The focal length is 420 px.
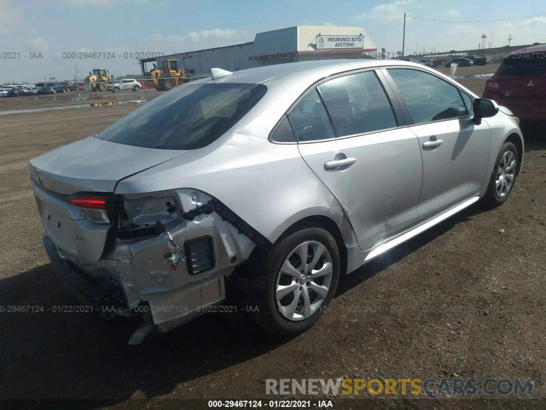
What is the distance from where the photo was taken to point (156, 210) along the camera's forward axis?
228cm

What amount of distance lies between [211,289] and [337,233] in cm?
102

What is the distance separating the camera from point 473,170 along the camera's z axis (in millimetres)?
4203

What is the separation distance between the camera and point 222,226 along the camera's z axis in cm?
237

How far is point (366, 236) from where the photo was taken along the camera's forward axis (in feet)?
10.5

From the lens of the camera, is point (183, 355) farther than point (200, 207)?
Yes

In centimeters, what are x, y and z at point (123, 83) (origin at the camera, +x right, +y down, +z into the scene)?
(-1519, -1235, 4312)

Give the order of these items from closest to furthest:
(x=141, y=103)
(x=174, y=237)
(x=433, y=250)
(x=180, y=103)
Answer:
(x=174, y=237) < (x=180, y=103) < (x=433, y=250) < (x=141, y=103)

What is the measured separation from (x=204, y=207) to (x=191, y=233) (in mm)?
157

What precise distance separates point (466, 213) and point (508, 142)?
0.90m

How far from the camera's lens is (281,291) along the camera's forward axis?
2.69 metres

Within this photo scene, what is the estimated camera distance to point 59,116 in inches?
757

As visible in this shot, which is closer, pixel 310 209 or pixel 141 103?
pixel 310 209

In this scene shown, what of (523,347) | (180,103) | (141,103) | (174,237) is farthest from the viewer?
(141,103)

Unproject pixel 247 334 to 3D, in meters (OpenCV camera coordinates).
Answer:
(-0.18, 0.91, 2.99)

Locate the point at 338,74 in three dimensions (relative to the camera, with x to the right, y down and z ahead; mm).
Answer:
(500, -994, 3229)

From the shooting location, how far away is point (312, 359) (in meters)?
2.69

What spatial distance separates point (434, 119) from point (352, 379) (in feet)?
8.06

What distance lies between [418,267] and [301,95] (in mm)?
1892

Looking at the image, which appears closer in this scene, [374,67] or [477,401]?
[477,401]

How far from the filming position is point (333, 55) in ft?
124

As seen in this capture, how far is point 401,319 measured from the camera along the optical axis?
3.03m

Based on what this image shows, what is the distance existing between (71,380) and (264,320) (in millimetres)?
1238
